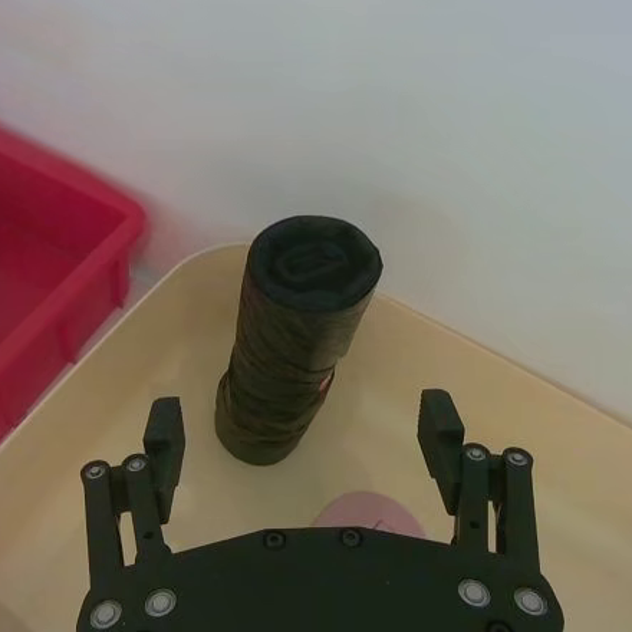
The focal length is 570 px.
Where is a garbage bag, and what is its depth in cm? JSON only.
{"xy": [295, 338], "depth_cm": 20.5}
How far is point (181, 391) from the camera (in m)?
0.31
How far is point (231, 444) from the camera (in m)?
0.29
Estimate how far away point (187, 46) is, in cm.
25.2
